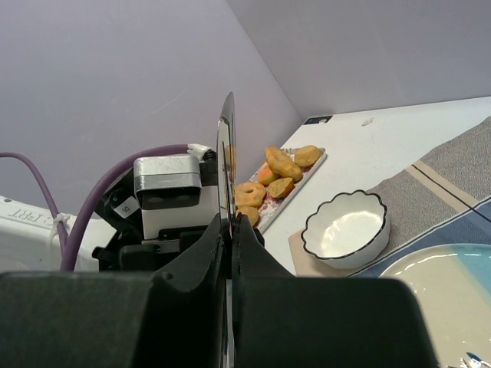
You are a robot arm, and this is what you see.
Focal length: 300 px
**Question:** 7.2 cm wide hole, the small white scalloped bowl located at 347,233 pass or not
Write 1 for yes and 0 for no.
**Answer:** 0

